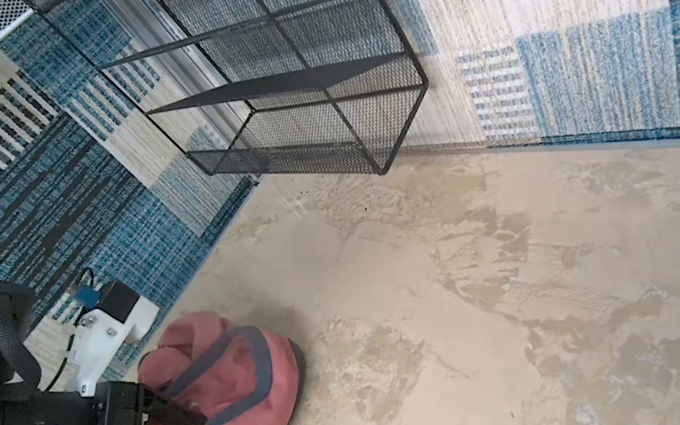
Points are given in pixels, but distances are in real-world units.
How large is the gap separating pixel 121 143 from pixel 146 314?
378 mm

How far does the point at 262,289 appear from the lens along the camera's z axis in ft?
2.035

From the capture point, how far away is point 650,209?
388mm

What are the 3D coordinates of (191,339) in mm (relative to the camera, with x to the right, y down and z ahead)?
(-149, 123, 512)

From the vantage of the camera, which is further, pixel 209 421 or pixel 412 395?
pixel 209 421

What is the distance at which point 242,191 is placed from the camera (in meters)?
0.891

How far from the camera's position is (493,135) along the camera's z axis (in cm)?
56.3

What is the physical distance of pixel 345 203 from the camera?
63.7cm

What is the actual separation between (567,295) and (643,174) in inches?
5.00

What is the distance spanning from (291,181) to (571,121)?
0.405 metres

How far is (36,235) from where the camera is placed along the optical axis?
67.4 cm

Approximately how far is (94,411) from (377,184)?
381 millimetres

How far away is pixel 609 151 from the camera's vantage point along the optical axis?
45.0 cm

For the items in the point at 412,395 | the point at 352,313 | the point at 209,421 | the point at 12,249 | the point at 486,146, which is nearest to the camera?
the point at 412,395

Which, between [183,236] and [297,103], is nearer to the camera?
[297,103]

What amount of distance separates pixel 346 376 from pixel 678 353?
0.270 meters

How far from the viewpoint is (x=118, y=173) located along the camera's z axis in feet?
2.438

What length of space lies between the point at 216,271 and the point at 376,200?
260 millimetres

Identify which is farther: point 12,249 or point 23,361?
point 12,249

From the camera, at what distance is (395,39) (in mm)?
541

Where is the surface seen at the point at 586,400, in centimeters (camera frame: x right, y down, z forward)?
(17.2, 12.3, 32.2)

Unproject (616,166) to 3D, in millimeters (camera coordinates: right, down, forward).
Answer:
(252, -38, 434)

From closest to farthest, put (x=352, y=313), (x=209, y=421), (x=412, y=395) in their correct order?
(x=412, y=395) < (x=209, y=421) < (x=352, y=313)
